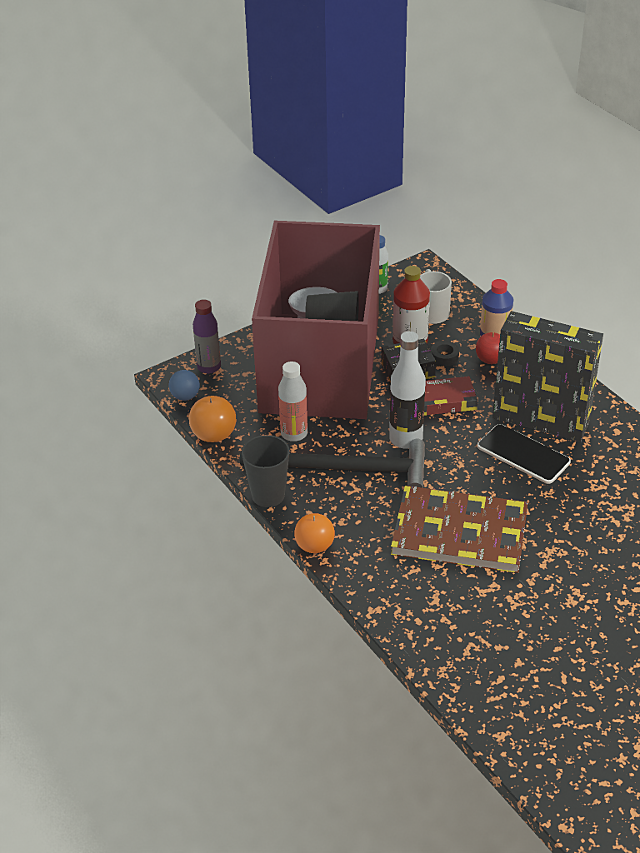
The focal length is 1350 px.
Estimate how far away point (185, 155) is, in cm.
435.5
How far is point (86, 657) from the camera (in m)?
2.879
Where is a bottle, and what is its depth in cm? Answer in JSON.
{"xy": [411, 306], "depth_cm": 253.0}
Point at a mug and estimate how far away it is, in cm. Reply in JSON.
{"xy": [437, 295], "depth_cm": 261.8}
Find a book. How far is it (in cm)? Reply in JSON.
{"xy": [460, 529], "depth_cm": 223.2}
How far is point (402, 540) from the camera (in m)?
2.216
